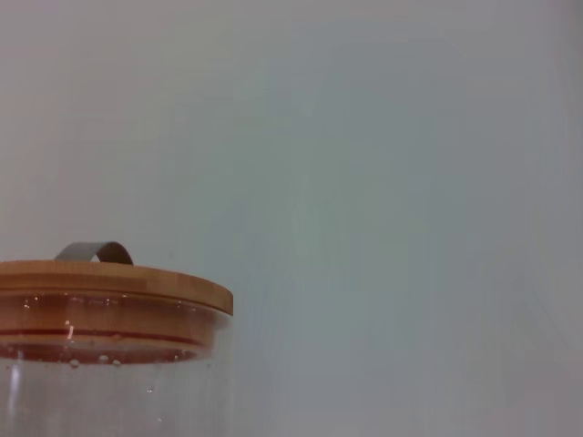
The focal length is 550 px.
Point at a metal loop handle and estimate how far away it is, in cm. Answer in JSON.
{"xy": [110, 250], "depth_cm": 32.5}
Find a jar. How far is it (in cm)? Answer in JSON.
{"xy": [116, 346], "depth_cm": 27.6}
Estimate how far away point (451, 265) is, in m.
0.484
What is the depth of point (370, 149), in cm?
49.0
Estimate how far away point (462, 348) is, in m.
0.477
